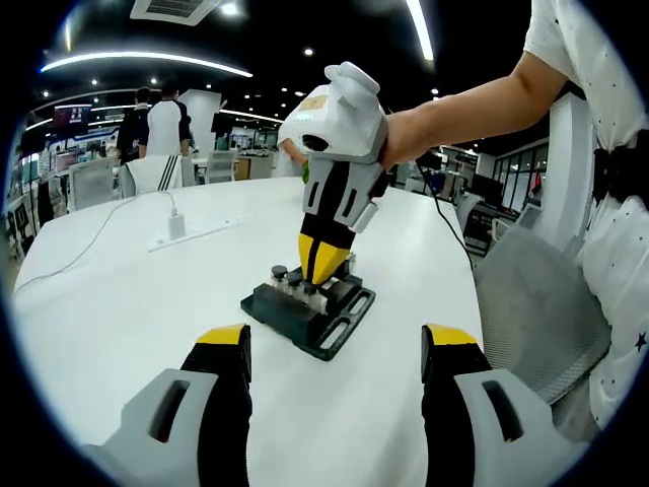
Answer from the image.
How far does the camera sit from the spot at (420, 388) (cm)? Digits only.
16.8
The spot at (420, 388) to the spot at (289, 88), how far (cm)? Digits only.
633.5
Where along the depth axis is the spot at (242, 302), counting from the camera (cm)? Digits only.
25.1
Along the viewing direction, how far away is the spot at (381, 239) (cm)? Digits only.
56.6
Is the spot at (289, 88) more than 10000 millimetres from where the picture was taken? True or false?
false
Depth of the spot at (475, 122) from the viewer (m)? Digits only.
0.169
